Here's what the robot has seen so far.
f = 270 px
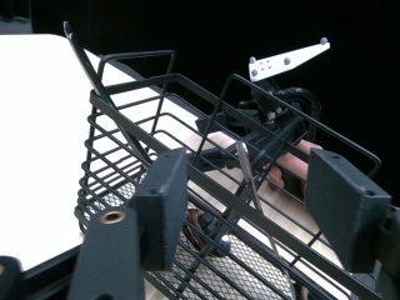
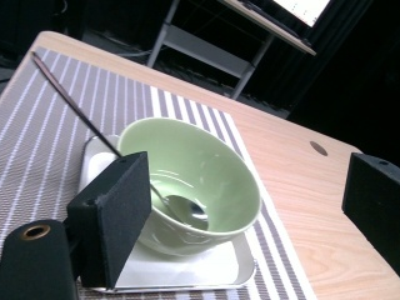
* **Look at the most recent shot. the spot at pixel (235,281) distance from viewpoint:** 23 centimetres
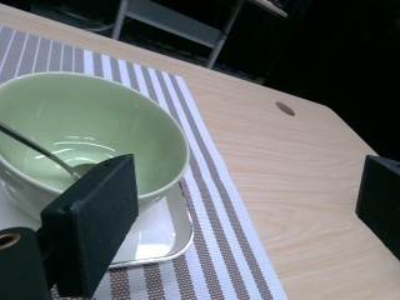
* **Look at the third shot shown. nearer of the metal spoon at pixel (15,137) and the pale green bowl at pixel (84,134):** the metal spoon
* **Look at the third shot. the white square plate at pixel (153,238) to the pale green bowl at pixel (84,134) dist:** 10 centimetres
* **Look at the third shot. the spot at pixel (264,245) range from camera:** 26 centimetres
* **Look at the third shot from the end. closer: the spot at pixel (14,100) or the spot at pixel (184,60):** the spot at pixel (14,100)
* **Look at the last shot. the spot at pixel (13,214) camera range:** 18 centimetres
